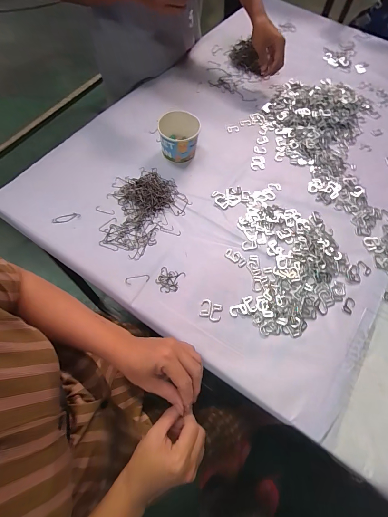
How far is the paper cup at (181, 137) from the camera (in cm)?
61.9
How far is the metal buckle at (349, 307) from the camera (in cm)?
49.9
